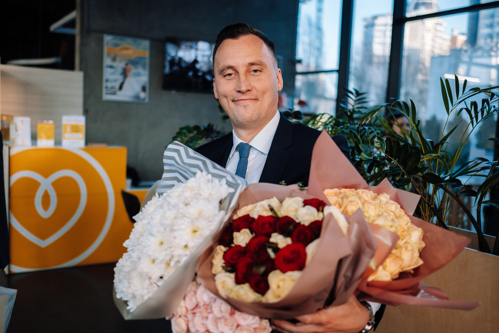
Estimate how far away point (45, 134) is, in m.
4.563
